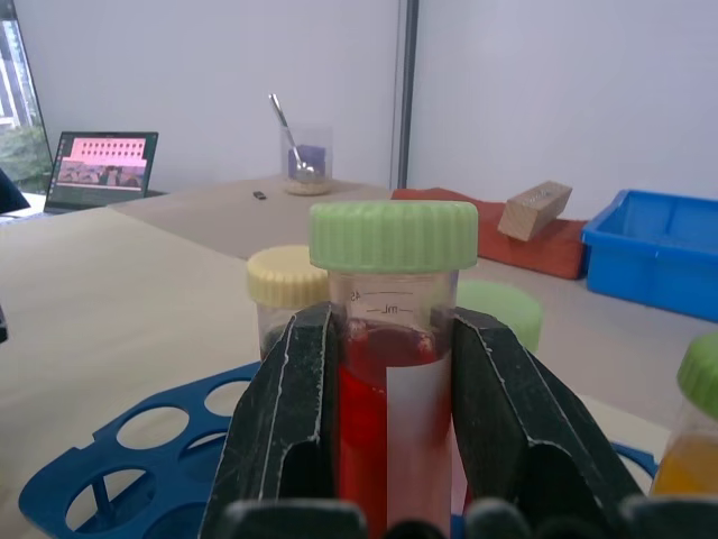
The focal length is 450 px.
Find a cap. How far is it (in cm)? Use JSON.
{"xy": [387, 236], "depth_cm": 7.4}
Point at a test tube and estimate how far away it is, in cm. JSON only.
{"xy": [393, 257], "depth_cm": 7.4}
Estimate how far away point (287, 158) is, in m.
0.73
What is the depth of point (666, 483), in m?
0.13
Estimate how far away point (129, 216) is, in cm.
61.6
